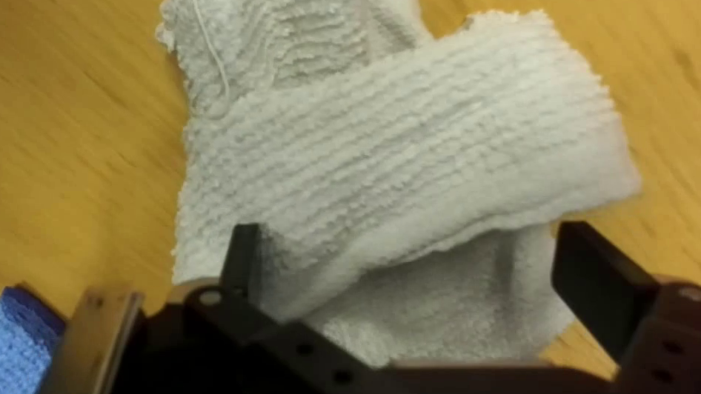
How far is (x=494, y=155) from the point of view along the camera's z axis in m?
0.148

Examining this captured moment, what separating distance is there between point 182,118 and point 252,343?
141 millimetres

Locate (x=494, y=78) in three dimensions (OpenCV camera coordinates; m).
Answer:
(0.039, -0.032, 0.149)

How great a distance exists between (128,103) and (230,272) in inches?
4.46

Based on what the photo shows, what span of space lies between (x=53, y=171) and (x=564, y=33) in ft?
0.677

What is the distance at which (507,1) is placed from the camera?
192 millimetres

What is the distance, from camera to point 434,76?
150mm

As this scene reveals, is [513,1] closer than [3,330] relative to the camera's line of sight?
Yes

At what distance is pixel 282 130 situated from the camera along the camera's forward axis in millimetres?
157

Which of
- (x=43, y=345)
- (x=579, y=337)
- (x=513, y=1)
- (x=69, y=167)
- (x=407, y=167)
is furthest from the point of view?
(x=579, y=337)

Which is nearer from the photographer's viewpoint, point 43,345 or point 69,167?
point 69,167

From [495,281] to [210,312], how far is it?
108mm

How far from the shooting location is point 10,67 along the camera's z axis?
7.78 inches

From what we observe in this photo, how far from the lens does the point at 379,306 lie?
0.598 ft

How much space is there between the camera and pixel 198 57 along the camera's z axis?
171mm

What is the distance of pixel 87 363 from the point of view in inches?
3.50

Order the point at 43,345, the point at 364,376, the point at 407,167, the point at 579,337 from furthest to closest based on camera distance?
1. the point at 579,337
2. the point at 43,345
3. the point at 407,167
4. the point at 364,376

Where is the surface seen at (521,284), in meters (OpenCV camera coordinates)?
(0.055, 0.029, 0.183)

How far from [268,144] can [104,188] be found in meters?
0.104

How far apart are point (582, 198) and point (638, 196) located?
9.5 cm

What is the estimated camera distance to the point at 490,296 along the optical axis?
0.184m

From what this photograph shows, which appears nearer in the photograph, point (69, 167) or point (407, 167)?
point (407, 167)

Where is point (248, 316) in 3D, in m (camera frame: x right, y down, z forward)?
(-0.019, 0.023, 0.102)
